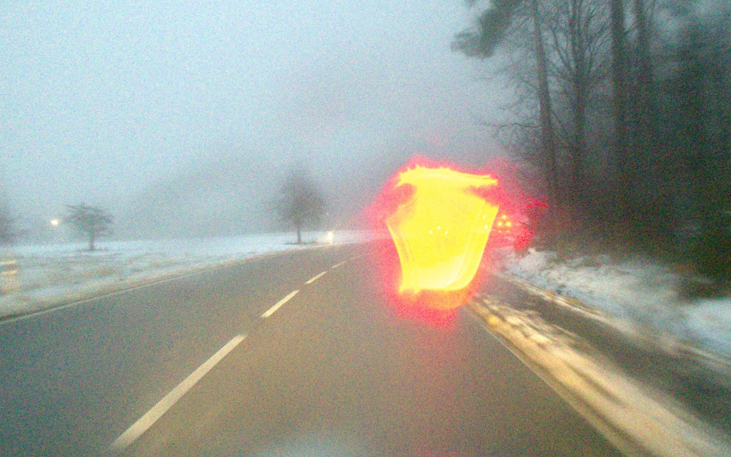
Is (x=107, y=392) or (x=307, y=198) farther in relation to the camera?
(x=307, y=198)

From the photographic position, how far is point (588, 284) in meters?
18.2

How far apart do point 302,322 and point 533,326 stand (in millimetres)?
3420

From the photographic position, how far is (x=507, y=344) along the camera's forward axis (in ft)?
29.4

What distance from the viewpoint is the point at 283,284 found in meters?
16.6

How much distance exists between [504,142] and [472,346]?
1320 inches

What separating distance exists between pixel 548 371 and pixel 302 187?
52668 millimetres

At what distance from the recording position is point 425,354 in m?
8.04

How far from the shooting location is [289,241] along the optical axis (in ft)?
195

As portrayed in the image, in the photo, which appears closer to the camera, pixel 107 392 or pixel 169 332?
pixel 107 392

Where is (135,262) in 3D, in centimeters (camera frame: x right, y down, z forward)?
(-804, 112, 2372)

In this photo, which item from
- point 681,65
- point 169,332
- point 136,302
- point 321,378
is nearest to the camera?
point 321,378

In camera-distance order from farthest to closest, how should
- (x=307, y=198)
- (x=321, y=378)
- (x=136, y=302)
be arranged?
1. (x=307, y=198)
2. (x=136, y=302)
3. (x=321, y=378)

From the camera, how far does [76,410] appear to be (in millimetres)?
5389

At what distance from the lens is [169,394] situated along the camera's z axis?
5.97 metres

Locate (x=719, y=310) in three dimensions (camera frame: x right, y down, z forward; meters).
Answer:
(5.80, 1.29, 11.17)

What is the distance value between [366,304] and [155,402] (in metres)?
7.20

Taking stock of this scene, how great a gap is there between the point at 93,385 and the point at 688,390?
5364 millimetres

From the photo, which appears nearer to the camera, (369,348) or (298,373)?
(298,373)

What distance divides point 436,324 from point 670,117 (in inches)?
362

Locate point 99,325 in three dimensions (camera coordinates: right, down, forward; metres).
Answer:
(-3.64, 1.26, 9.29)

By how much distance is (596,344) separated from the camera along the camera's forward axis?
841 centimetres

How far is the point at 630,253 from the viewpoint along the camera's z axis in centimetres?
2166
